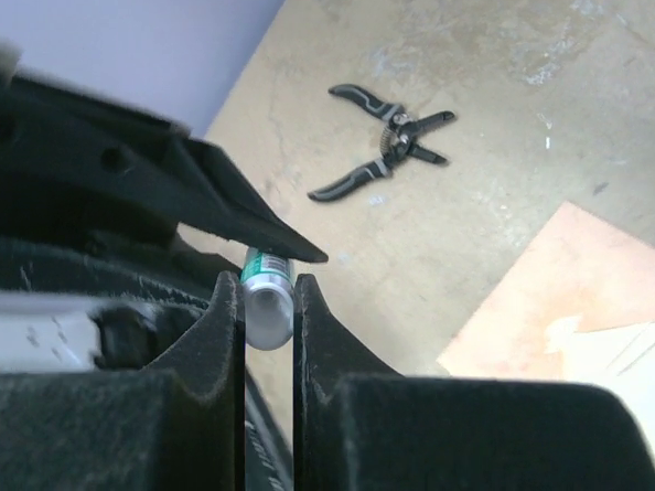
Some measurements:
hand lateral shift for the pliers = 12.7 cm to the right.
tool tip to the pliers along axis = 30.4 cm.
